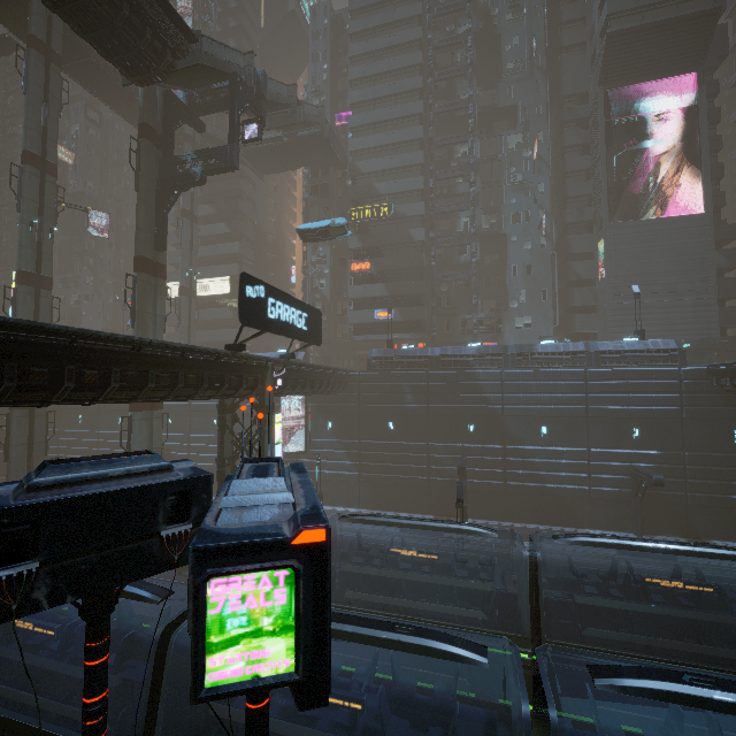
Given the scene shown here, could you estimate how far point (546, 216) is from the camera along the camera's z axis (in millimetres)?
40969

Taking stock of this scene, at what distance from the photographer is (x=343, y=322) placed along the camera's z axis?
46844 mm

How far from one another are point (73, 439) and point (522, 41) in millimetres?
68670

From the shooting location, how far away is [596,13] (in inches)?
1543

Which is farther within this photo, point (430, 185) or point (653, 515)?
point (430, 185)

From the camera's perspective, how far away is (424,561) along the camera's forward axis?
50.3ft

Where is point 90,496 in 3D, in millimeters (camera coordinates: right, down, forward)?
(-3381, 1561, 4480)

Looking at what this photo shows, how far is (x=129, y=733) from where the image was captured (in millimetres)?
9859

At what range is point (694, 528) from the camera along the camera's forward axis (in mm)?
25750

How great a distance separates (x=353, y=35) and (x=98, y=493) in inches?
2331

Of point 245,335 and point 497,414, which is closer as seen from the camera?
point 497,414

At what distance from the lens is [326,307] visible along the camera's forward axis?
46.0 meters

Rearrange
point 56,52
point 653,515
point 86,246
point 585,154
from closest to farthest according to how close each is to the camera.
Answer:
1. point 653,515
2. point 56,52
3. point 585,154
4. point 86,246

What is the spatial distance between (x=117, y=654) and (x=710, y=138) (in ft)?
197

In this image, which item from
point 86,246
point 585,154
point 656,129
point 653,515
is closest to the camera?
point 653,515

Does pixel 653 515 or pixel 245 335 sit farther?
pixel 245 335

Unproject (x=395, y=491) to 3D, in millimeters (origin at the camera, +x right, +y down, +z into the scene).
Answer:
(2316, 10593, 31531)

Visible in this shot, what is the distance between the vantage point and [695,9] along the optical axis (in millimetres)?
34188

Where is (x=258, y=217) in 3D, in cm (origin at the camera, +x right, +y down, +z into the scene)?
(-1647, -2251, 5519)

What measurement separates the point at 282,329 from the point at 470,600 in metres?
14.1

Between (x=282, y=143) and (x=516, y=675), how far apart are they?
48829mm

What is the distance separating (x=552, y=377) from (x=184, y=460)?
28274mm

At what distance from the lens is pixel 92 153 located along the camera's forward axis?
6053 cm
